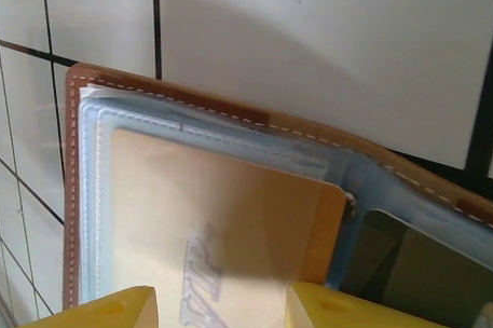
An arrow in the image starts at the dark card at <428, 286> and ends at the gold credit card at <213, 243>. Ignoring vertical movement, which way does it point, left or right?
left

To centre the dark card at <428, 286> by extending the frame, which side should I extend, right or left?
right

